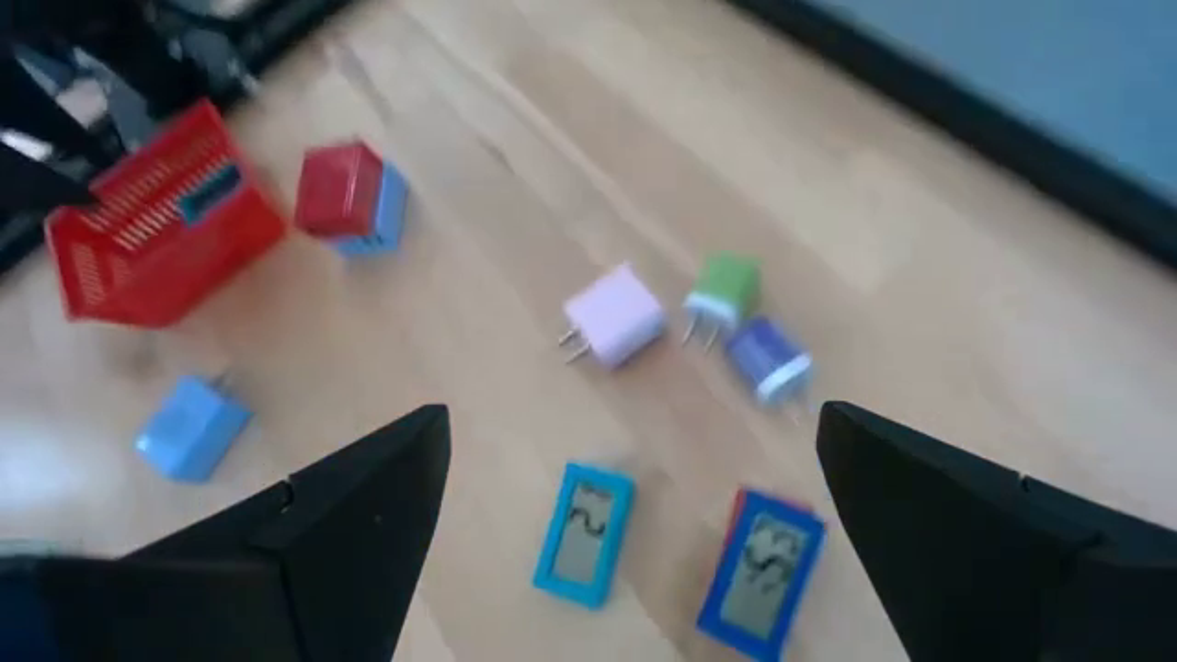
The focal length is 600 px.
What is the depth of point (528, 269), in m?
0.377
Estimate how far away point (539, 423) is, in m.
0.336
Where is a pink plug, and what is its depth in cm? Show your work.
Position in the image: (615, 313)
Edges: (584, 291), (630, 358)
Apparent size = sqrt((630 - 584)^2 + (358 - 291)^2) = 81 px
True size: about 4.4 cm
Distance = focal length * true size / apparent size = 600 * 4.4 / 81 = 32.6 cm
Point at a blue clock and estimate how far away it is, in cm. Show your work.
Position in the image: (778, 532)
Edges: (720, 562), (803, 592)
Apparent size = sqrt((803 - 720)^2 + (592 - 562)^2) = 88 px
True size: about 3.5 cm
Distance = focal length * true size / apparent size = 600 * 3.5 / 88 = 23.9 cm
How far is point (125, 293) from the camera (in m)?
0.398
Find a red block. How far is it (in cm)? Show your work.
Position in the image: (341, 166)
Edges: (333, 238), (344, 143)
Apparent size = sqrt((344 - 333)^2 + (238 - 143)^2) = 96 px
True size: about 6.2 cm
Distance = focal length * true size / apparent size = 600 * 6.2 / 96 = 38.8 cm
